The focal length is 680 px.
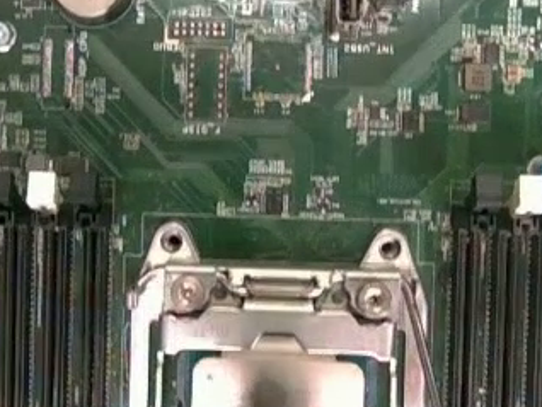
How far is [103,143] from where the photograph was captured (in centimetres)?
17.3

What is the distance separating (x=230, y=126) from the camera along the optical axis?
0.571ft

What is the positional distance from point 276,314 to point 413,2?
0.285 feet

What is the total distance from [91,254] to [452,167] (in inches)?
3.75

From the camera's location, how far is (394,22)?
0.175 m

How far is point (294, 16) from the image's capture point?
0.572 ft

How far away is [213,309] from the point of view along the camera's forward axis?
16.8 centimetres

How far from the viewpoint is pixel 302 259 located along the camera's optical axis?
0.175 meters

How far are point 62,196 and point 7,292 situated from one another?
0.032 meters

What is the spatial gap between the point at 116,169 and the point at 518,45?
108 millimetres

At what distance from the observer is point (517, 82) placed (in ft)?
0.578

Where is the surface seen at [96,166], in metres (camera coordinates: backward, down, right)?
(-0.173, -0.010, -0.045)

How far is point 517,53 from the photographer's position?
0.579 ft

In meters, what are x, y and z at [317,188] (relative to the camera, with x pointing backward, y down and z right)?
(-0.175, -0.004, 0.012)

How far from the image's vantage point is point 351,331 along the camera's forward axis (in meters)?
0.169

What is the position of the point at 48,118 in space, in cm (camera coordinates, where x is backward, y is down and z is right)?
(-17.3, -2.2, -5.8)

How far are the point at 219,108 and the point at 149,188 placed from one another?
0.027 meters
